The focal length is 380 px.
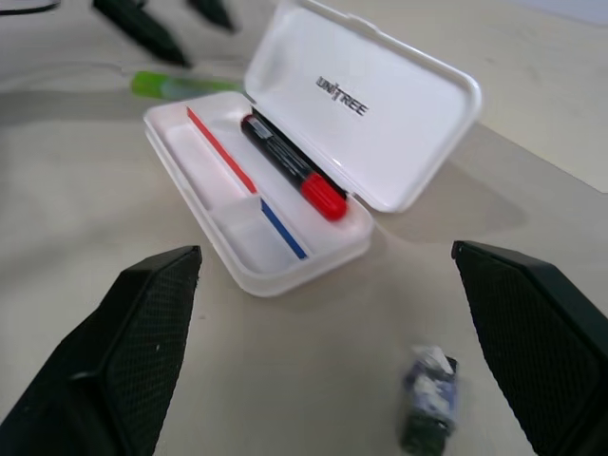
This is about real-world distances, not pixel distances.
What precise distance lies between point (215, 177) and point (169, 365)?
208 millimetres

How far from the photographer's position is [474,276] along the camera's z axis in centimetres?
9.0

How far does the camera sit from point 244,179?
25.7cm

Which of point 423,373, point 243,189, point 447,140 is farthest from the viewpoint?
point 243,189

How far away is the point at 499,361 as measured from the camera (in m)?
0.079

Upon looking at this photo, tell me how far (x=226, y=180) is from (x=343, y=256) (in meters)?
0.107

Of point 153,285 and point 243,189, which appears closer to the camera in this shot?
point 153,285

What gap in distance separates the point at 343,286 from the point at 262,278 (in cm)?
4.6

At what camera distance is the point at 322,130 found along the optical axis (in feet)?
0.877

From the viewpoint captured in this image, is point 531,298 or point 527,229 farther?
point 527,229

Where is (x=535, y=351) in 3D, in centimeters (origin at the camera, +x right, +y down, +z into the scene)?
(4.3, 2.3, 6.8)

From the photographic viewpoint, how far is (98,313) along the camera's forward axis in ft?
0.210

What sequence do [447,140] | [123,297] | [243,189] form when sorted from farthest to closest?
[243,189], [447,140], [123,297]

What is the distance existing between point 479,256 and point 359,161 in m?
0.161

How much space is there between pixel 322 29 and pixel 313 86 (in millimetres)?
44

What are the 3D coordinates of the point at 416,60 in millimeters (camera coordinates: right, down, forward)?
(69, -98, 220)

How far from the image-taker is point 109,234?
23.6cm

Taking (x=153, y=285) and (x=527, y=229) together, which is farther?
(x=527, y=229)

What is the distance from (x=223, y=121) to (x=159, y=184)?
8.8 cm

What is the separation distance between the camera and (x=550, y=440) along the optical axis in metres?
0.064

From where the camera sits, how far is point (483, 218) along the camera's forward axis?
25.0 cm

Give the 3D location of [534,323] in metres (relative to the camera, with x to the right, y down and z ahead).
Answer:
(0.043, 0.018, 0.068)

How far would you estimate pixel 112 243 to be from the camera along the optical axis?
0.230 metres
